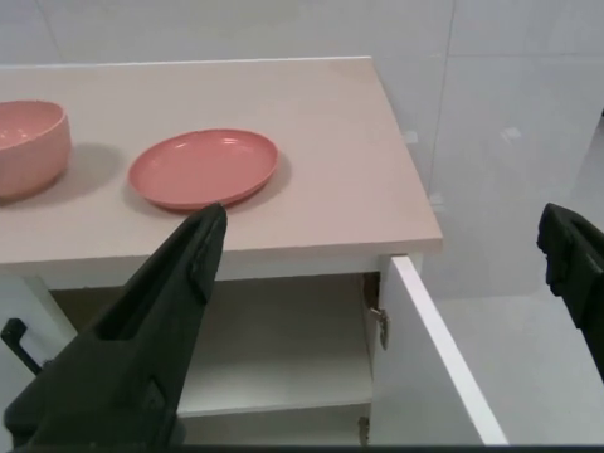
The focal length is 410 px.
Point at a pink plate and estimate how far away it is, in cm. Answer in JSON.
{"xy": [205, 167], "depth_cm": 49.9}
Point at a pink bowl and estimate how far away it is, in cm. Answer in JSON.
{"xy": [1, 165], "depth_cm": 40.3}
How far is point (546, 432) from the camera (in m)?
0.945
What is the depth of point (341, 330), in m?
0.724
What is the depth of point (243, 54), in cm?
83.1
